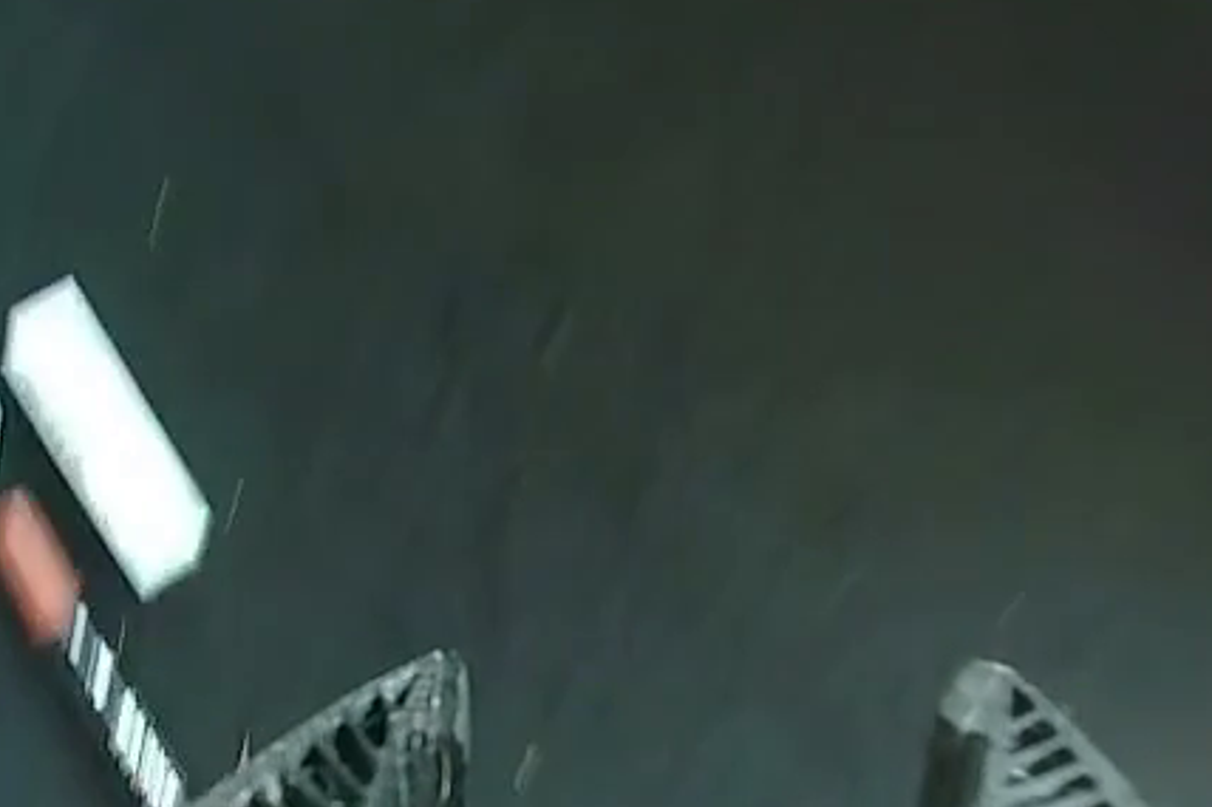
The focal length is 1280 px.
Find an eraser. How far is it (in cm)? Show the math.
Pixel: (103, 437)
Endpoints: (22, 300), (185, 572)
Size in the image = √((185 - 22)² + (572 - 300)²) = 317 px
True size ≈ 7.6 cm
Depth = focal length × true size / size in the image = 1280 × 7.6 / 317 = 30.7 cm
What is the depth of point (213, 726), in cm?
30.4
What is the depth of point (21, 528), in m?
0.302
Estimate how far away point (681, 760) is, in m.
0.327
